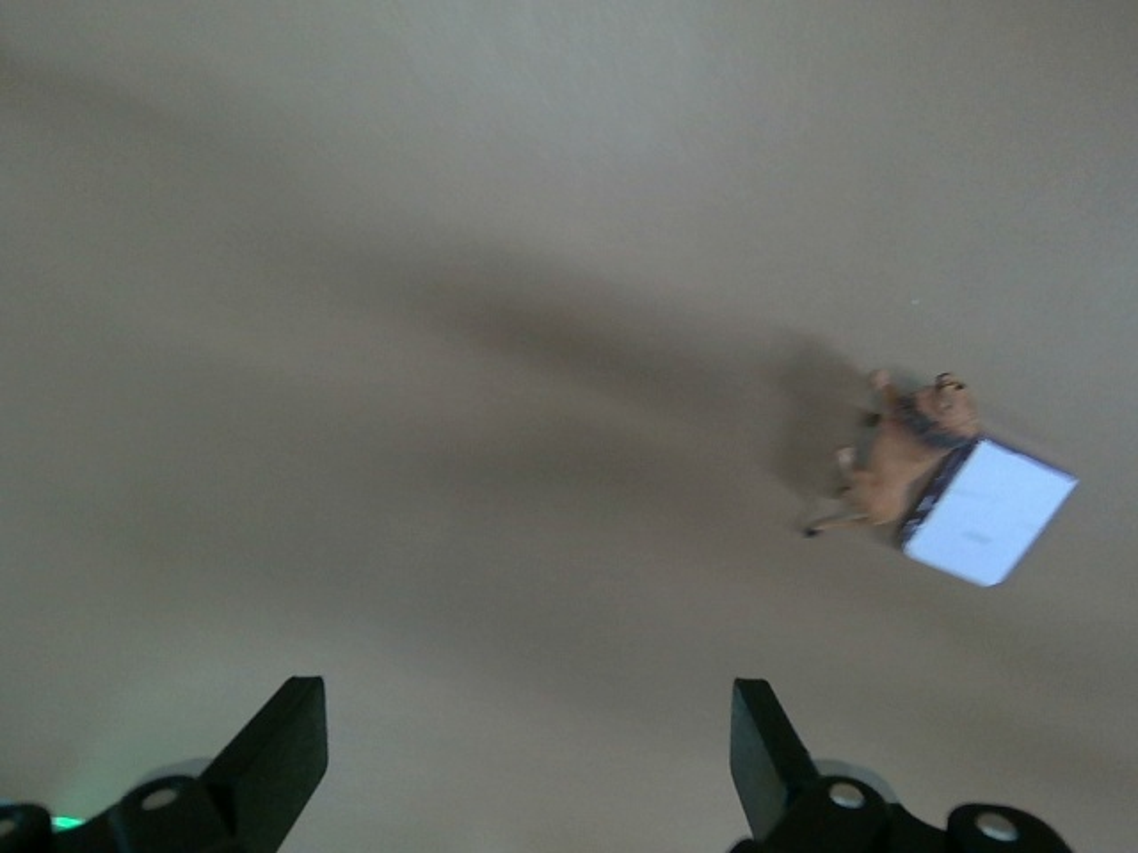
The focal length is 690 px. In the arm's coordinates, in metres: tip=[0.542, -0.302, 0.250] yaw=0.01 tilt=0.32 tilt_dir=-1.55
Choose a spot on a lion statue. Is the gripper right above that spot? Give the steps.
Lion statue: pixel (897, 455)
Where the gripper would land: (552, 370)
Offset right in the picture ~ 0.183 m
Offset up in the picture ~ -0.036 m
Picture right, in the arm's axes = (cos(yaw), sin(yaw)) = (cos(0.01), sin(0.01)) = (1.000, 0.010)
Picture up, in the arm's axes = (-sin(yaw), cos(yaw)) = (-0.010, 1.000)
Move = offset right * picture right + offset up * picture up = 0.183 * (1.000, 0.010) + (-0.036) * (-0.010, 1.000) = (0.183, -0.034) m
Target = tip + move = (0.542, -0.302) + (0.183, -0.034) = (0.725, -0.336) m
Length of the move = sqrt(0.183**2 + (-0.034)**2) = 0.186 m
Lined up (within 0.02 m)? 0.186 >= 0.02, so no
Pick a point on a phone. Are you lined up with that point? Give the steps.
Phone: pixel (985, 512)
Where the gripper would land: (552, 370)
Offset right in the picture ~ 0.256 m
Offset up in the picture ~ -0.087 m
Picture right, in the arm's axes = (cos(yaw), sin(yaw)) = (cos(0.01), sin(0.01)) = (1.000, 0.010)
Picture up, in the arm's axes = (-sin(yaw), cos(yaw)) = (-0.010, 1.000)
Move = offset right * picture right + offset up * picture up = 0.256 * (1.000, 0.010) + (-0.087) * (-0.010, 1.000) = (0.257, -0.084) m
Target = tip + move = (0.542, -0.302) + (0.257, -0.084) = (0.799, -0.386) m
Length of the move = sqrt(0.257**2 + (-0.084)**2) = 0.270 m
Lined up (within 0.02 m)? 0.270 >= 0.02, so no
